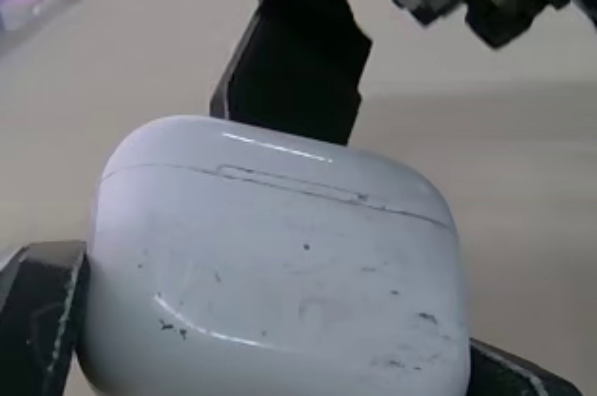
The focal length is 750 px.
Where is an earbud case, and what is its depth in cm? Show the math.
Pixel: (265, 283)
Edge pixels: (89, 263), (464, 309)
Apparent size = √((464 - 89)² + (309 - 263)²) = 378 px
Actual size ≈ 4.5 cm
Depth = focal length × actual size / apparent size = 750 × 4.5 / 378 = 8.9 cm
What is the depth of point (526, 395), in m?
0.081
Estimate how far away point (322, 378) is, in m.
0.082
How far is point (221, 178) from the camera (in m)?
0.093
